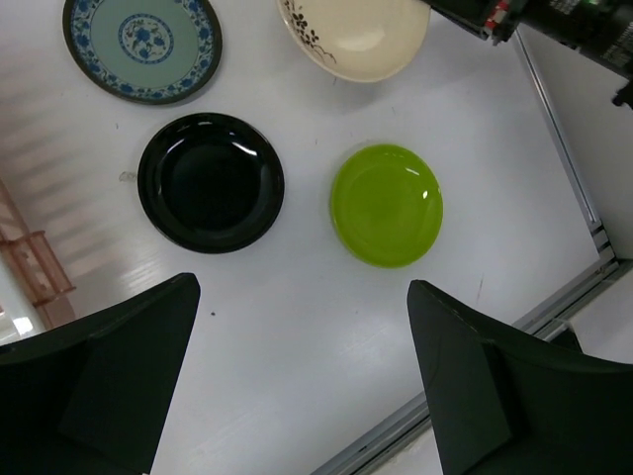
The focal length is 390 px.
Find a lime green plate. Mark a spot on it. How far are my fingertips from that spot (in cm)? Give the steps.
Where the fingertips would meet: at (300, 284), depth ≈ 14.9 cm
Lime green plate: at (386, 205), depth ≈ 48.3 cm
Ahead = object depth − fingertip depth = 48.3 − 14.9 = 33.4 cm
Right of the fingertips ≈ 9.2 cm
Down from the fingertips ≈ -6.1 cm
Total distance = √(ahead² + right² + down²) = √(33.4² + 9.2² + (-6.1)²) = 35.2 cm
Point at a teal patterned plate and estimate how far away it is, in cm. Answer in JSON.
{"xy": [142, 45], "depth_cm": 40.6}
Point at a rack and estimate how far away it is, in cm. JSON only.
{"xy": [35, 272], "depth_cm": 24.7}
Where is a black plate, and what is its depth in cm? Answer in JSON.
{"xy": [211, 182], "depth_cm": 41.7}
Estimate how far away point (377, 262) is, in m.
0.470
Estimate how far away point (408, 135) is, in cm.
50.5
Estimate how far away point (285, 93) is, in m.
0.456
